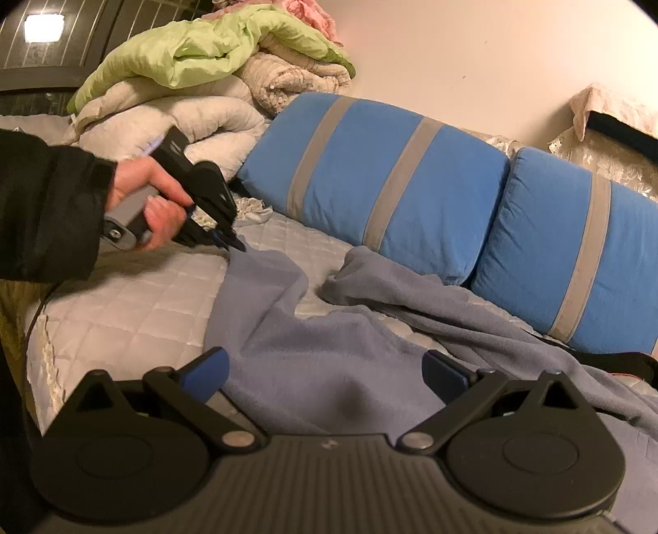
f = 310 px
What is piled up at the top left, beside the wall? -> Folded quilts or blankets
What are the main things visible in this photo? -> Blue striped cushions, grey cloth, folded bedding, quilted cover, a hand holding a gripper, black gripper jaws
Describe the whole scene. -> A bed with a quilted white cover has a rumpled grey cloth lying across it, with blue cushions with beige stripes against the wall and a pile of folded bedding beside them. On the left, a hand in a dark sleeve holds a gripper device whose tip is at the grey cloth. The black jaws of the camera's own gripper fill the bottom of the view.
The cream wall seen at (473, 54) to the quilted white mattress cover seen at (136, 304), how far? Measure in cm. -> ~107.0 centimetres
does the camera sit more than 8 centimetres from pixel (547, 491)
(yes/no) -> No.
is pixel (272, 187) closer than 40 centimetres to the camera
(yes/no) -> No.
What's the z-distance of the quilted white mattress cover seen at (136, 304) from the camera? Measure in cm. -> Its depth is about 24.7 centimetres.
